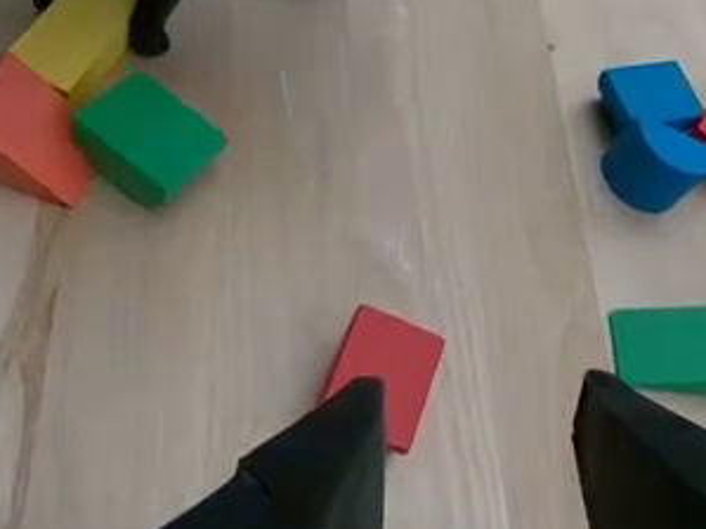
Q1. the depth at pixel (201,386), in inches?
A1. 9.3 in

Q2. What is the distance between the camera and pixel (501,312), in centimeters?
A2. 27.3 cm

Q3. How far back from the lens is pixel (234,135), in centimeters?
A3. 28.1 cm

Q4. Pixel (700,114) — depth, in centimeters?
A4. 31.4 cm

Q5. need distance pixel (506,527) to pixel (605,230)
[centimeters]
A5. 12.8 cm

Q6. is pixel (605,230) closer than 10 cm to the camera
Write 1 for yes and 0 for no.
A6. 0

